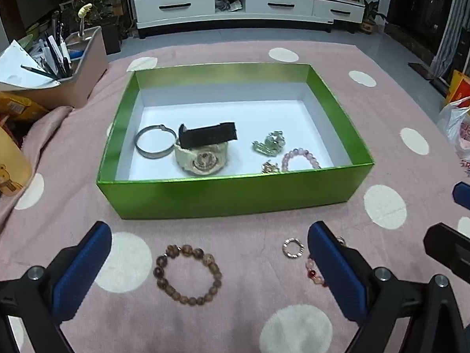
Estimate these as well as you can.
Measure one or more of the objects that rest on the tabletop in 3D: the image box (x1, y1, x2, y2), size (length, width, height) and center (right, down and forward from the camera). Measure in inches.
1. green box: [97, 63, 374, 219]; [11.4, 8.6, 2.7]; [0.0, -2.4, 11.7] in

